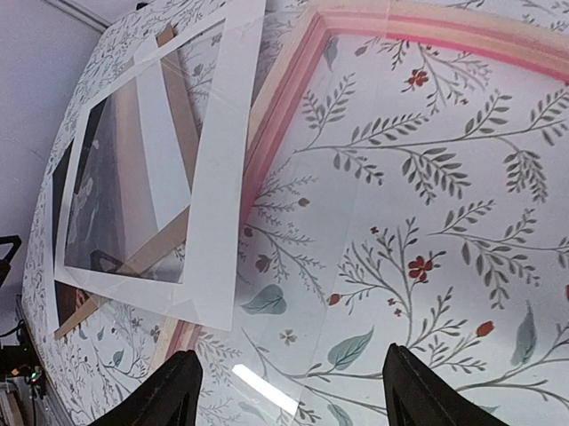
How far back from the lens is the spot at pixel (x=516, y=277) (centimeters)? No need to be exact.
12 cm
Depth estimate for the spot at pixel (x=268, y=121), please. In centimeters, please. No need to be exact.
20 cm
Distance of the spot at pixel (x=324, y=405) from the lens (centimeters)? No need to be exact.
15 cm
